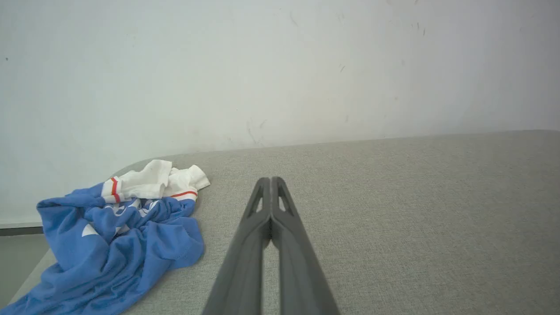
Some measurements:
I want to know how far the spot at pixel 387,43 is from the camera. In centimetres, please. Round it. 49 cm
What distance separates the spot at pixel 471,103 from the camera, in centimetres? Round it. 60 cm
Which sits in front relative to the camera, the spot at pixel 373,142 or the spot at pixel 468,303? The spot at pixel 468,303
Between the spot at pixel 472,226 and the spot at pixel 516,106, what's the distance, in centimetres? Round it. 63 cm
